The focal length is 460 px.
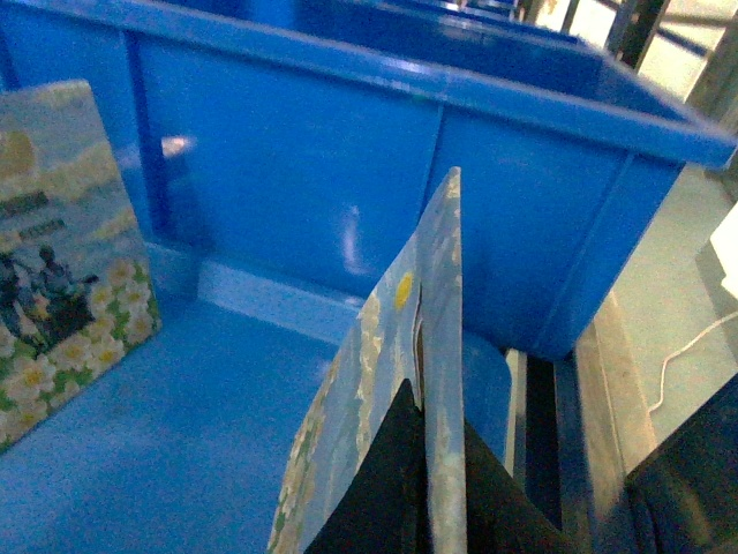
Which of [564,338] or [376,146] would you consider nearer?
[376,146]

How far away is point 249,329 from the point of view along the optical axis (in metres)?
0.32

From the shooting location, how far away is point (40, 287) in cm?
23.0

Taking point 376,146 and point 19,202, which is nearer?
point 19,202

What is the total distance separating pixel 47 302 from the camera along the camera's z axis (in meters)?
0.23

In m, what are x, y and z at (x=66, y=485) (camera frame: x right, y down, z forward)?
(-0.150, 0.096, 0.222)

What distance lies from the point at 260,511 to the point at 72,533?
0.269 feet

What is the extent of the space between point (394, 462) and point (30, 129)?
23.4cm

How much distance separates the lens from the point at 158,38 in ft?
0.85

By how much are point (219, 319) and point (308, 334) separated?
0.209 ft

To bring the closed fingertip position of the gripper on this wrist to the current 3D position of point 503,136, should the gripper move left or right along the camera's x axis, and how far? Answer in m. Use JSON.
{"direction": "right", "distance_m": 0.057}

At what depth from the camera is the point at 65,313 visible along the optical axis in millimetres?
244

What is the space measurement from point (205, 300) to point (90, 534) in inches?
6.47

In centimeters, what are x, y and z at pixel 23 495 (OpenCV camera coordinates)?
(-16.6, 9.8, 21.6)

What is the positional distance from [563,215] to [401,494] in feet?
0.74

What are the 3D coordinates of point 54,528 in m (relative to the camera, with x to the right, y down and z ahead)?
(-0.145, 0.109, 0.208)

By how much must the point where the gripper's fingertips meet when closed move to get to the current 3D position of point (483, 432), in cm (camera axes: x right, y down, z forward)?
(4.8, 5.6, 14.8)

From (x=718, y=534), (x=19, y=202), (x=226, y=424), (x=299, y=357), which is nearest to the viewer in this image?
(x=718, y=534)

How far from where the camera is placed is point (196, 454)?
24.4 centimetres

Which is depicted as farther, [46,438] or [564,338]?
[564,338]

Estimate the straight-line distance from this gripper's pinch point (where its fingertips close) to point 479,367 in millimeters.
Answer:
202

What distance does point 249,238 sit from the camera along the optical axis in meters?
0.32

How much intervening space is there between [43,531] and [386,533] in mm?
223

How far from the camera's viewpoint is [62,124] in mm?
221

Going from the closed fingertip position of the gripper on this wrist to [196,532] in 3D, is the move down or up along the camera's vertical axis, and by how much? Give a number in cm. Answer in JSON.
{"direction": "down", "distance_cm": 9.2}

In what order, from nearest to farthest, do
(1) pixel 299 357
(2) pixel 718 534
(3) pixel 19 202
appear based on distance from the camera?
(2) pixel 718 534 < (3) pixel 19 202 < (1) pixel 299 357

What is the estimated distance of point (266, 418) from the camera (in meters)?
0.27
